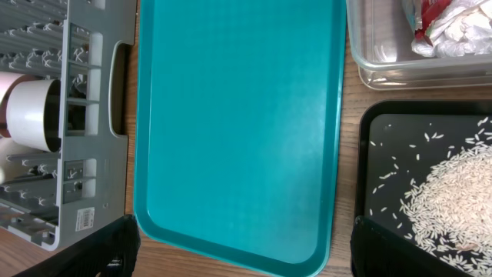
left shift needed to align gripper with the white cup at (33,106)? Answer in JSON.
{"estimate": true}
how far is the white cup at (33,106) in front of gripper along the direction its pointing
Use inches. No need to be exact. Answer in JSON.
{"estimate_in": 10}
